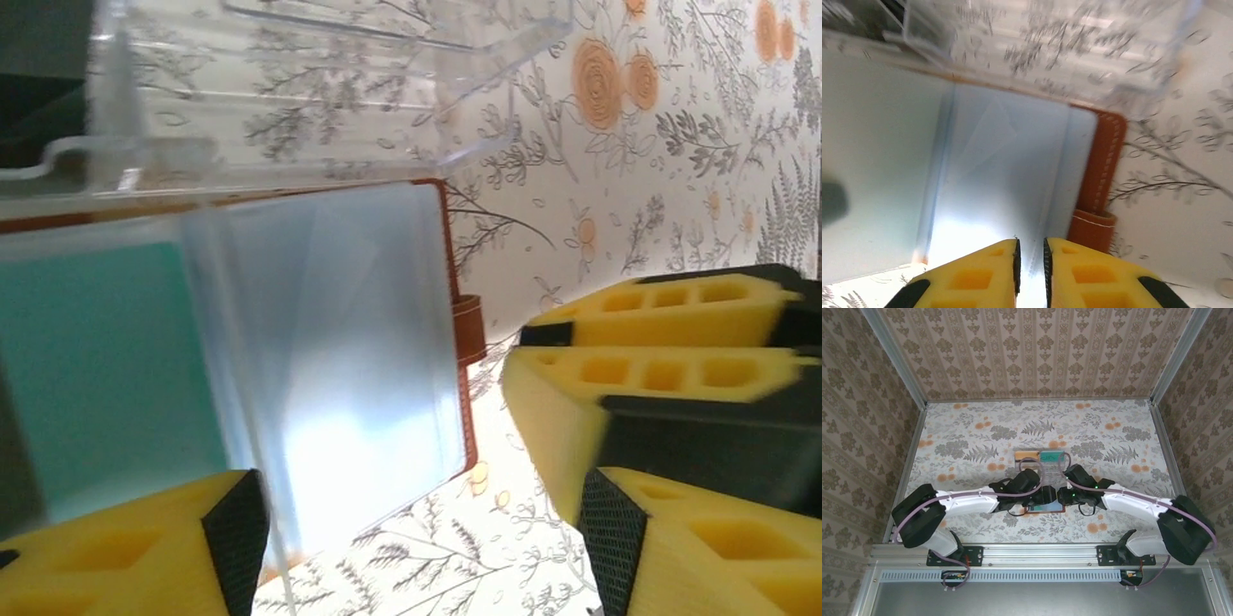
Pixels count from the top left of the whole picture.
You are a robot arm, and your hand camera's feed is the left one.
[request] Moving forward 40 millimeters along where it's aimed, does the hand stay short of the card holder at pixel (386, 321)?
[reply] yes
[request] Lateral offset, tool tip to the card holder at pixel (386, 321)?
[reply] 1.0 centimeters to the left
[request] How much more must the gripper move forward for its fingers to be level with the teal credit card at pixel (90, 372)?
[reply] around 1.6 centimeters
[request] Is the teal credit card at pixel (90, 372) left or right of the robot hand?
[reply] left
